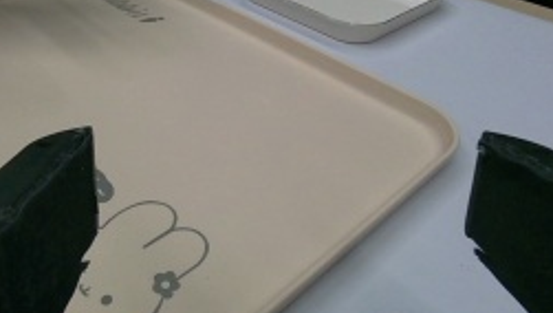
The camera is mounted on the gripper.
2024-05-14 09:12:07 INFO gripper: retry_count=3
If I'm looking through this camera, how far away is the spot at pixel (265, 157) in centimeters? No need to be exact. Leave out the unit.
26

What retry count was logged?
3

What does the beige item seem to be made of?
It looks like smooth plastic.

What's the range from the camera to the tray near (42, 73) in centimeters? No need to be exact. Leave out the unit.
31

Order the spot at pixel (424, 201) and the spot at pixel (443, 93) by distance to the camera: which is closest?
spot at pixel (424, 201)

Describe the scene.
A beige tray with rounded corners lies on a pale surface, with a grey line drawing of a cartoon character on it. Part of a white object with a raised rim shows at the top. Two dark gripper fingers come in from the left and right edges.

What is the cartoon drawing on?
The cartoon drawing is on the beige tray.

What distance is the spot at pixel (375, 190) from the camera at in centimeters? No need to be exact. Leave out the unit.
25

